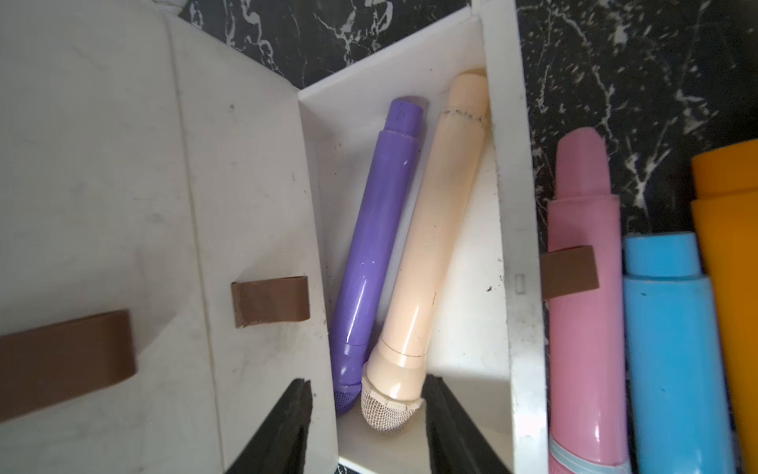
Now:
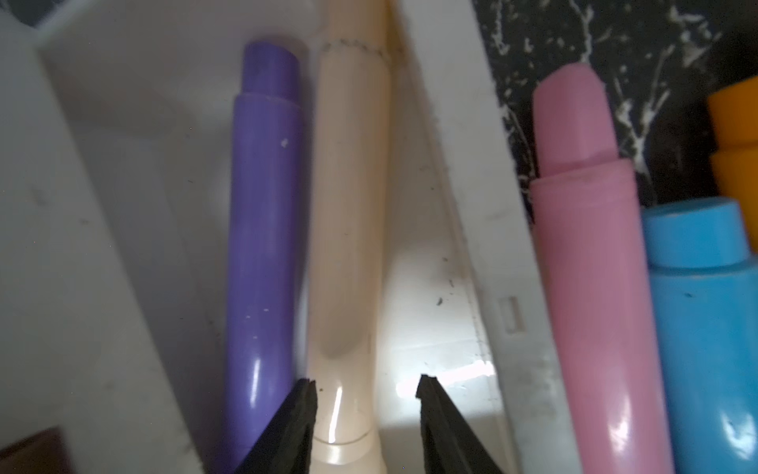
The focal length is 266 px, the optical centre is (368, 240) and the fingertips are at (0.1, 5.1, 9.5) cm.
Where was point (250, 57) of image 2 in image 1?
[395, 109]
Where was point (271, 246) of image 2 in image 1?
[382, 223]
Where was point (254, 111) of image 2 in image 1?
[390, 141]
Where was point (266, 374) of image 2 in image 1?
[365, 301]
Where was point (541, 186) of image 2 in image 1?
[552, 206]
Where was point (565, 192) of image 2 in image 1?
[566, 211]
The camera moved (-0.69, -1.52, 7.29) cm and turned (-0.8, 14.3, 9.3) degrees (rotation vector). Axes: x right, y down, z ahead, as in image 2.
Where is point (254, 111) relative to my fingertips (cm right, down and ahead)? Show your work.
In image 1: (390, 141)
Lens distortion: small, but non-square pixels can throw off triangulation
Depth by eye ≈ 11.9 cm
Right of the camera ≈ -5.1 cm
Down from the camera ≈ -5.4 cm
Offset = (right, down, depth) - fingertips = (-5.1, -5.4, 11.9) - (0.1, 5.1, 9.5) = (-5.2, -10.5, 2.4) cm
If I closed now, would that point be between the fingertips? no
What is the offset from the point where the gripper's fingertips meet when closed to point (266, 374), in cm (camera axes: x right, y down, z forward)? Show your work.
In image 1: (365, 301)
Lens distortion: small
Without the rotation = (365, 301) rotated by (0.8, -14.3, -9.3) degrees = (307, 304)
Parallax in y = 304 - 374 = -70 px
Pixels from centre = 304 - 240 = 64 px
Depth = (focal length * move down - pixels from centre * move ahead) / parallax = (266 * (-1.52) - 64 * 7.29) / (-70) = (-404.32 - 466.56) / (-70) = -870.88 / (-70) = 12.4 cm
Right of the camera ≈ -4.7 cm
Down from the camera ≈ 5.8 cm
Offset = (right, down, depth) - fingertips = (-4.7, 5.8, 12.4) - (0.1, 5.1, 9.5) = (-4.8, 0.7, 2.9) cm
If I closed now, would that point be between the fingertips? no
